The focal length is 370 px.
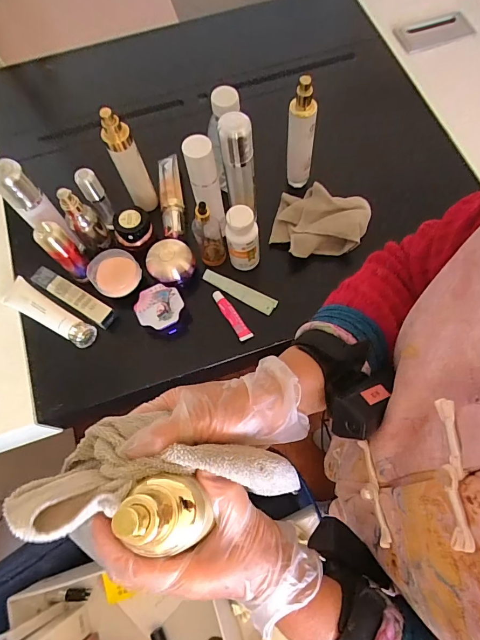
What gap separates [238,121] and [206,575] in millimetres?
506

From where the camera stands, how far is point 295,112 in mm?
588

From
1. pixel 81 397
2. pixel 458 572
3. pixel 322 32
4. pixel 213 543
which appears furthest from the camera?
pixel 322 32

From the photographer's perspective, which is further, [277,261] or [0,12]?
[0,12]

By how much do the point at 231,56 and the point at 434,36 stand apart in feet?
1.497

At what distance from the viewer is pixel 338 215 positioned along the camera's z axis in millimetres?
632

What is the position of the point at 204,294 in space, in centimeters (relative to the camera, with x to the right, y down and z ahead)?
(-5.8, -4.0, 64.3)

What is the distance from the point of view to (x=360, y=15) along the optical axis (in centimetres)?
84.9

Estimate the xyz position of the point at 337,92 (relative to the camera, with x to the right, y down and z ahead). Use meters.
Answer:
(0.216, -0.490, 0.842)

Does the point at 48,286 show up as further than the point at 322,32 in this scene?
No

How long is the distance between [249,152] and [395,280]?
31.2cm

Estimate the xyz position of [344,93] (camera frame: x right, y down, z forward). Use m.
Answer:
(0.235, -0.495, 0.853)

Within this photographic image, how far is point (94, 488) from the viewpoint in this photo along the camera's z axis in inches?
8.60

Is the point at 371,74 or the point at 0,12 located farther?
the point at 0,12

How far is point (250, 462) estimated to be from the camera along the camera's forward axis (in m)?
0.235

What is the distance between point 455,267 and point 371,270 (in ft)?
0.355

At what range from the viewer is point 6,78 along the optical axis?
912mm

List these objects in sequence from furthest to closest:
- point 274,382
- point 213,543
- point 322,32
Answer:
point 322,32 → point 274,382 → point 213,543

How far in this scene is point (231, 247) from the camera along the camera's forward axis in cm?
59.8

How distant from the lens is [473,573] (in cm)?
17.8

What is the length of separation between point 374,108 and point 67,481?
99.3 cm

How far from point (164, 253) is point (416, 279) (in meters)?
0.416

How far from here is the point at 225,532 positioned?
223 mm
